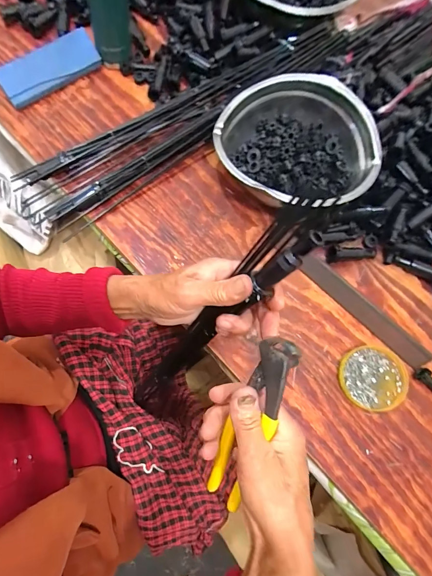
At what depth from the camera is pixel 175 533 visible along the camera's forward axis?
0.419 m

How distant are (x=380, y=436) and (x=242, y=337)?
0.709 ft

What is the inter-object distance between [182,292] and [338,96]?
0.388 meters

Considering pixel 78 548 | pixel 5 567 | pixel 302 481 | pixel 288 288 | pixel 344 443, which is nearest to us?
pixel 5 567

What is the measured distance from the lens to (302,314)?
0.443m

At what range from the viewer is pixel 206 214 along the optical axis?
1.541 ft

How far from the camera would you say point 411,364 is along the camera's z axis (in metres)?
0.437

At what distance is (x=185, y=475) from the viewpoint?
0.450 metres

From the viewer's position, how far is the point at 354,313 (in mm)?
453

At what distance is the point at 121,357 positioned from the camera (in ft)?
1.615

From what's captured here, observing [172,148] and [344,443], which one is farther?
[172,148]

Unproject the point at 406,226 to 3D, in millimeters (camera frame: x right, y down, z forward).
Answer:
(255, -74, 494)

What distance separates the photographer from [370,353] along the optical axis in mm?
430

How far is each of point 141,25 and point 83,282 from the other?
21.47 inches

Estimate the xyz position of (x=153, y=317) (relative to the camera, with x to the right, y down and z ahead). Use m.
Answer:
(-0.070, 0.034, 0.308)

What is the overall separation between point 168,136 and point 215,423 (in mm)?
426

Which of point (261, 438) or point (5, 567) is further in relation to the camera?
point (261, 438)

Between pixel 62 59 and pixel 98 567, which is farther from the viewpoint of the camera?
pixel 62 59

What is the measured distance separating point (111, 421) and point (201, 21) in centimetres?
66.3

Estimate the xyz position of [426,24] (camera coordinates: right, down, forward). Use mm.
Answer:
(322, -407, 636)

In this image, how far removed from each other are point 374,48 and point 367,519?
0.698 meters

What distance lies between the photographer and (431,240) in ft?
1.632

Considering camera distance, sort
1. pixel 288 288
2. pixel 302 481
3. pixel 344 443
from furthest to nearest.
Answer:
pixel 288 288 → pixel 344 443 → pixel 302 481
